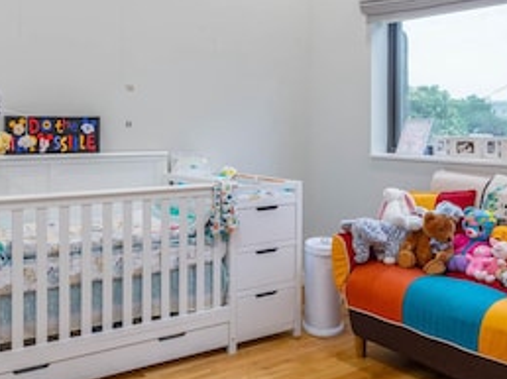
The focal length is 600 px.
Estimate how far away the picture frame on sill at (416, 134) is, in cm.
326.0
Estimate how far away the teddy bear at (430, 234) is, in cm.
243.8
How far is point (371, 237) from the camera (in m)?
2.545
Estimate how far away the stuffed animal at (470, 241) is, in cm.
246.5
